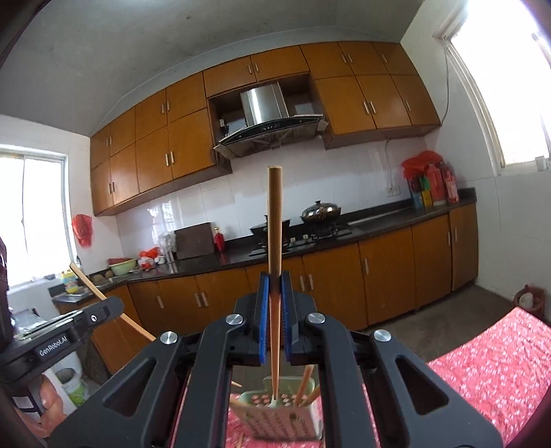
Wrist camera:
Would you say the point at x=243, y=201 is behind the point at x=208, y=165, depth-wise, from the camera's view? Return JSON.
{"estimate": true}

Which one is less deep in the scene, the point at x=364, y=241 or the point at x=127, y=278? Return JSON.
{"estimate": "point at x=364, y=241"}

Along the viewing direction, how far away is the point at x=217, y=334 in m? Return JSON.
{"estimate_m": 0.07}

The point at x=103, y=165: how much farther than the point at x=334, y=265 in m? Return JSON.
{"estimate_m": 0.36}

